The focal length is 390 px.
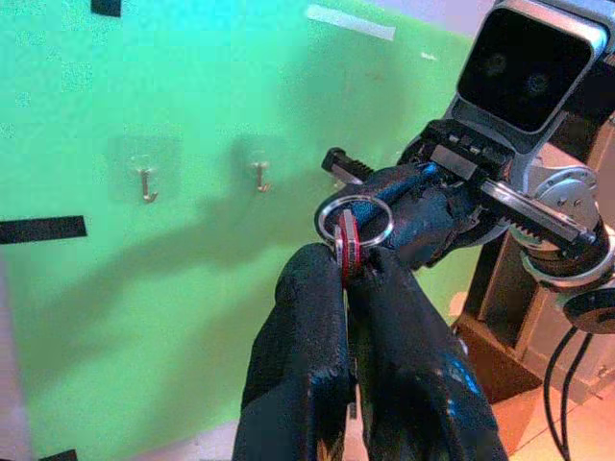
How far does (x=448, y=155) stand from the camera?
16.4 cm

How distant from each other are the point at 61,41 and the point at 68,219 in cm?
12.4

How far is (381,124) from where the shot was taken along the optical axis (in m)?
0.43

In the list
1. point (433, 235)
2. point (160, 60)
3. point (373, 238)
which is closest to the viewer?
point (373, 238)

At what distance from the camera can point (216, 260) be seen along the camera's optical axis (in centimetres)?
38.1

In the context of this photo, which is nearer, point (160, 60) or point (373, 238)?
point (373, 238)

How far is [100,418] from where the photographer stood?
37.1 centimetres

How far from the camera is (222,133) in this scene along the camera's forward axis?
338 millimetres

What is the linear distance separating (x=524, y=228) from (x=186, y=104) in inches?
10.30

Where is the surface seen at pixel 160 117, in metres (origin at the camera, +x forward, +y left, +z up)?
(0.306, 0.117, 0.088)

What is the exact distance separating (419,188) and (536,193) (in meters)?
0.13

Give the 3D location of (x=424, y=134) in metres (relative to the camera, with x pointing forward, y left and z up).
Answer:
(0.172, -0.050, 0.042)

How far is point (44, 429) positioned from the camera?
13.63 inches

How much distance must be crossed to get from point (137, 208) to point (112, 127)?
2.63 inches

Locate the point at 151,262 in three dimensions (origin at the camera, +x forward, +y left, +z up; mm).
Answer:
(344, 140, -28)

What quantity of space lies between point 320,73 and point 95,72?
0.627 feet

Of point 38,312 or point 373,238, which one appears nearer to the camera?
point 373,238

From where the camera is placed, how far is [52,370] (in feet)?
1.08

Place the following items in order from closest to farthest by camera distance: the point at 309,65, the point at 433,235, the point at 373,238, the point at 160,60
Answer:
the point at 373,238, the point at 433,235, the point at 160,60, the point at 309,65

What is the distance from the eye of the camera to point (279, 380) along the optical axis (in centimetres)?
6.1

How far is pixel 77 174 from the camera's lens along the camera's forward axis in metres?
0.29

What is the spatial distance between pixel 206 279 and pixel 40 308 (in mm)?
135
